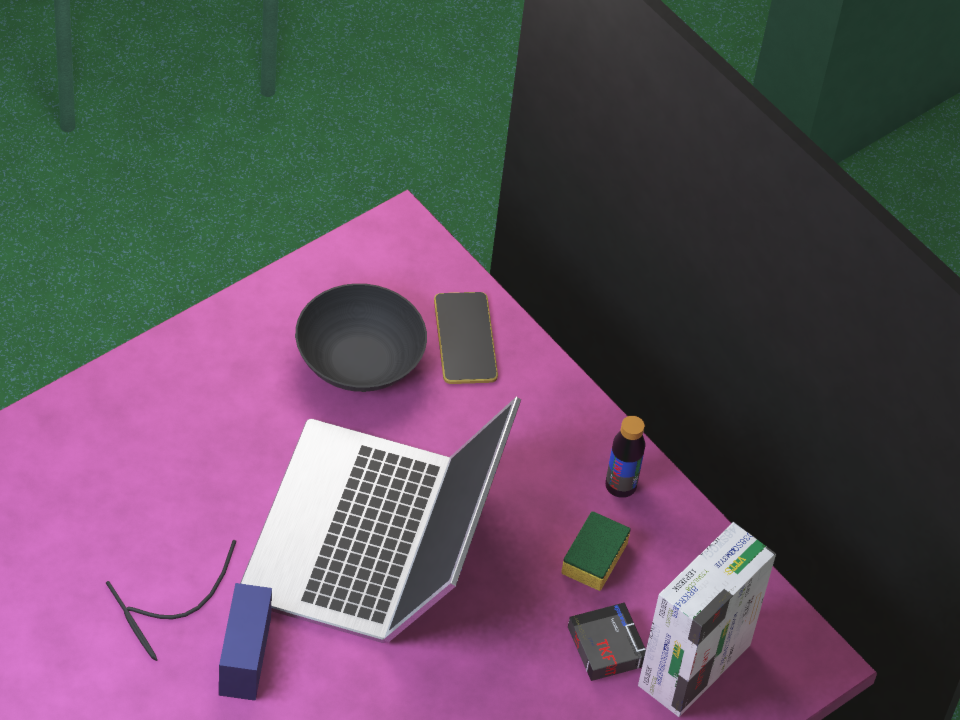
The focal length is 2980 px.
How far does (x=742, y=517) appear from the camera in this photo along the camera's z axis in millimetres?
4384

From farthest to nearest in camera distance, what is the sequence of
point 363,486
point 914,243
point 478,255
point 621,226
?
1. point 478,255
2. point 621,226
3. point 363,486
4. point 914,243

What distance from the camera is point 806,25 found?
525.5cm

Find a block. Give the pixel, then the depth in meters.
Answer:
(245, 641), 3.741 meters

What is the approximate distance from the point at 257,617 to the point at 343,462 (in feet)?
1.031

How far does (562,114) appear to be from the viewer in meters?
4.256

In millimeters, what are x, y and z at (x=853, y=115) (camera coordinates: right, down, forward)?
(686, -449, 5468)

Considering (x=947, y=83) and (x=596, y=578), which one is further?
(x=947, y=83)

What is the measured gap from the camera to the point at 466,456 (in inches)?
155.02

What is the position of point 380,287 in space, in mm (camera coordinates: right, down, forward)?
(-138, -100, 4125)

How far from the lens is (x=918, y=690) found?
4.207 meters

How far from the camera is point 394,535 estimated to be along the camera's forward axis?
392.9 centimetres

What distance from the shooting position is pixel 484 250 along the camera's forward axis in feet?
17.630

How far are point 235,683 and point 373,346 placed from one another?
1.950ft

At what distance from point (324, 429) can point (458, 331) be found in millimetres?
257

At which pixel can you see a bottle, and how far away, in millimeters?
(626,458), 3940 millimeters

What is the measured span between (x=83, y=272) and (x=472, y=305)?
1.292 meters

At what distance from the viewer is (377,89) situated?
559.3 centimetres

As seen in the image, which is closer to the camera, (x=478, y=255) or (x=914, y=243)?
(x=914, y=243)
